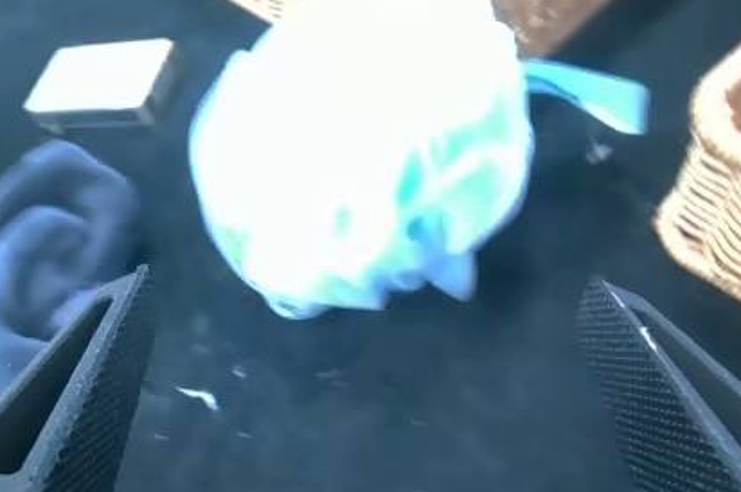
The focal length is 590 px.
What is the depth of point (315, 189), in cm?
21.6
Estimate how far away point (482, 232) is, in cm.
21.8
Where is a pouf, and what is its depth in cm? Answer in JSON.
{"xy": [364, 146], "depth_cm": 20.7}
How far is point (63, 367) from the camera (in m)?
0.099
